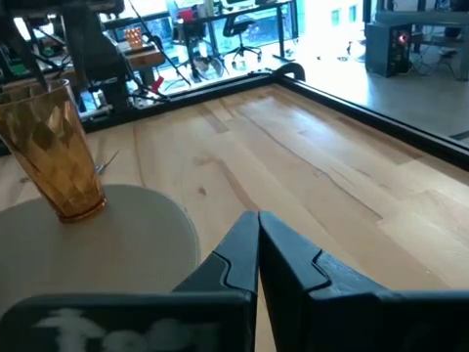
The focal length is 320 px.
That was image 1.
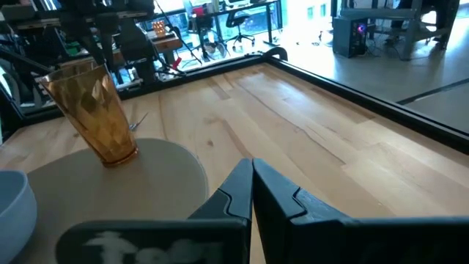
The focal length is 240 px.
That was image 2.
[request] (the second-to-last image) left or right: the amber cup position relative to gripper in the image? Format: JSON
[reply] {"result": "left"}
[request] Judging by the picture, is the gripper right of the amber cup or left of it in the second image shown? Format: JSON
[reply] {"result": "right"}
